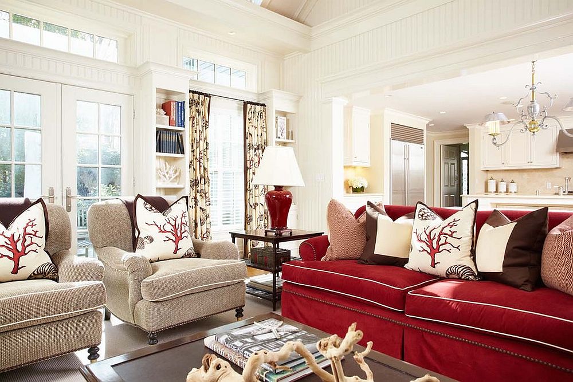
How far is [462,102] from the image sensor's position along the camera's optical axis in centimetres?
700

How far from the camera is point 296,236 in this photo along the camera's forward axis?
11.9 feet

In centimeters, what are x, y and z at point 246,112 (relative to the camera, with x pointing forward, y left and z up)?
(549, 54, 105)

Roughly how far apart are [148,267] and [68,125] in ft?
7.29

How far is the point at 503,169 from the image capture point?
8750 millimetres

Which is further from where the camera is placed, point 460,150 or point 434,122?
point 460,150

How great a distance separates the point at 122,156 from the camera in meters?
4.45

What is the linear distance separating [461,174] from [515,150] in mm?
2661

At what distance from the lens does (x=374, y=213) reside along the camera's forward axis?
9.95 ft

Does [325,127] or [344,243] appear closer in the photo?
[344,243]

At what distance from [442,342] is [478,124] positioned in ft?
25.7

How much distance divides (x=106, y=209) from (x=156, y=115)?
5.56ft

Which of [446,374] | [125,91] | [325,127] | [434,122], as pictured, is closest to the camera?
[446,374]

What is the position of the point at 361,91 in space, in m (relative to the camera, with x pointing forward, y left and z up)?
(5.02, -0.92, 1.23)

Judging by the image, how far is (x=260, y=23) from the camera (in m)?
5.10

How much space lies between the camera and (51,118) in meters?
3.98

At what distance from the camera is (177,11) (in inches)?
177

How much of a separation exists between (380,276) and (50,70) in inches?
142

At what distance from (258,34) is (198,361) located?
14.6 ft

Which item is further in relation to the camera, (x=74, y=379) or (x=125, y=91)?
(x=125, y=91)

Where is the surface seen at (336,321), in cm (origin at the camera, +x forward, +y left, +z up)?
(268, -33, -85)

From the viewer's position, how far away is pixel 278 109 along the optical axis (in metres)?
5.64

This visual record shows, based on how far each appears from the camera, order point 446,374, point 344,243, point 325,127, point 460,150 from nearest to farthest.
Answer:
point 446,374 → point 344,243 → point 325,127 → point 460,150
